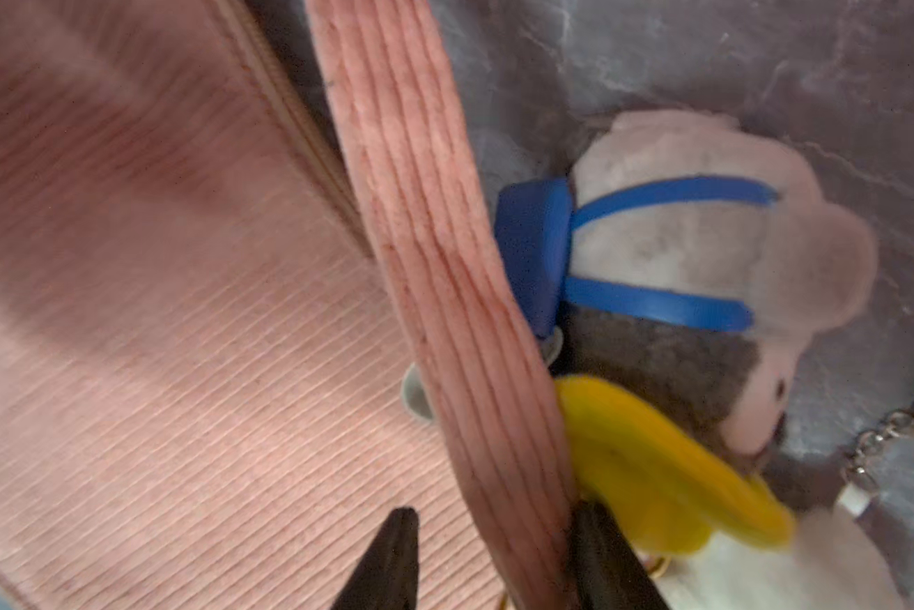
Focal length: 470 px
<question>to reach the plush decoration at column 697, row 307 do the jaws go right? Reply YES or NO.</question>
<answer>YES</answer>
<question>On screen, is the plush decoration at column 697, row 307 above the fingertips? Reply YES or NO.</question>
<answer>YES.</answer>
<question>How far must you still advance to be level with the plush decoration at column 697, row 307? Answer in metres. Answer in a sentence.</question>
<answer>For the fingertips to be even with the plush decoration at column 697, row 307, the arm must advance 0.008 metres.</answer>
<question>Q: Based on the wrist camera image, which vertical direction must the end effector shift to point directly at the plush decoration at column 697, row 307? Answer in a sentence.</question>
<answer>From the wrist cam's viewpoint, getting the tool on the plush decoration at column 697, row 307 means going up.</answer>
